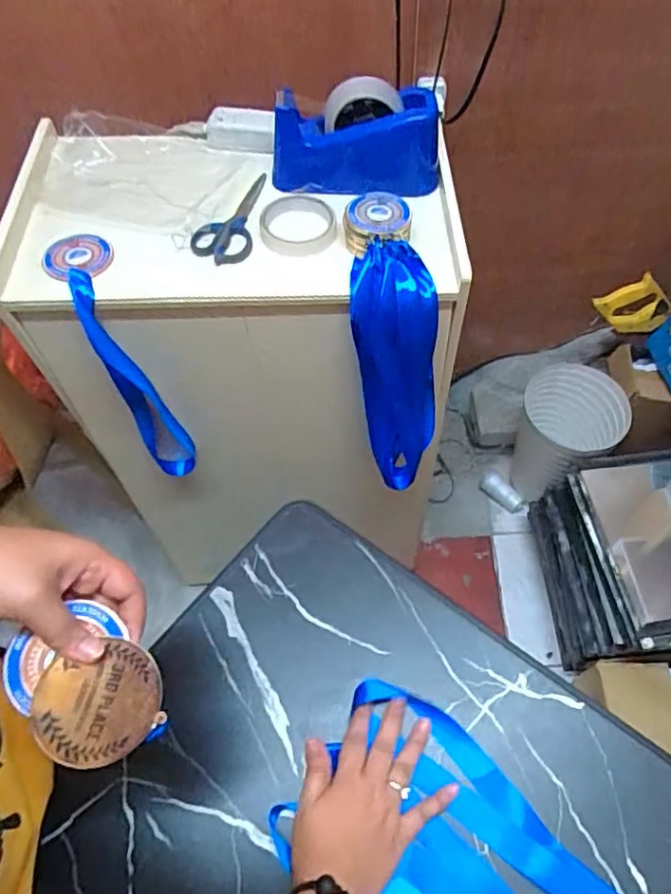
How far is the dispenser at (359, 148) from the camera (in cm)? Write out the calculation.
Edges: (273, 142), (438, 142)
Real size across the view ≈ 20.1 cm
Apparent size = 438 − 273 = 165 px
Focal length ≈ 610 px
Distance from the camera = focal length × real size / apparent size = 610 × 20.1 / 165 = 74.3 cm
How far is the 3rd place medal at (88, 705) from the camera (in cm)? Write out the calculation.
Edges: (29, 716), (164, 716)
Real size across the view ≈ 8.6 cm
Apparent size = 164 − 29 = 135 px
Distance from the camera = focal length × real size / apparent size = 610 × 8.6 / 135 = 38.9 cm
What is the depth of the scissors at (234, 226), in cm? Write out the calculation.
Edges: (189, 246), (266, 179)
Real size across the view ≈ 12.3 cm
Apparent size = √((266 − 189)² + (246 − 179)²) = 102 px
Distance from the camera = focal length × real size / apparent size = 610 × 12.3 / 102 = 73.6 cm
